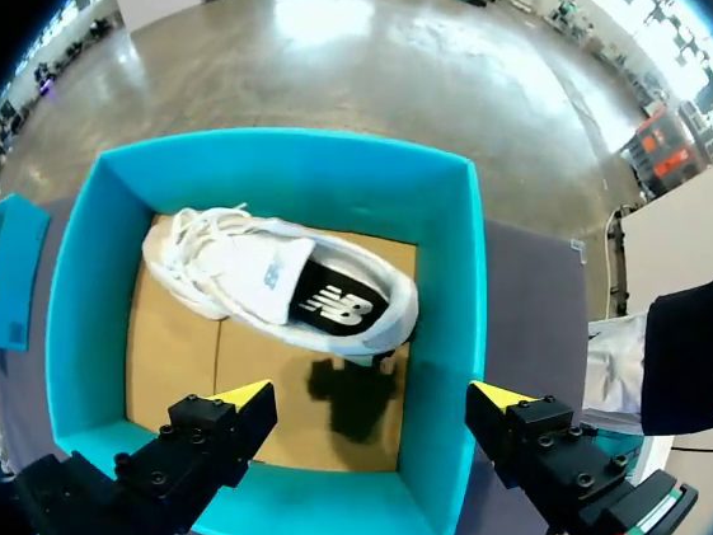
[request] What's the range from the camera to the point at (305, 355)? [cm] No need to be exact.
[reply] ~26 centimetres.
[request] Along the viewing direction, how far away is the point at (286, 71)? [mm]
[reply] ~1484 millimetres.
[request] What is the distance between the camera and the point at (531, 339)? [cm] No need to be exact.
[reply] ~29 centimetres.
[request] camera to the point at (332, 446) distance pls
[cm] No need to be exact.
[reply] ~24 centimetres.
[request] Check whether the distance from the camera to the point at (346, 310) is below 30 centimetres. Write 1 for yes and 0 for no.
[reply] 1
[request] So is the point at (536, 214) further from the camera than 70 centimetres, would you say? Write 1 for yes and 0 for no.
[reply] 1
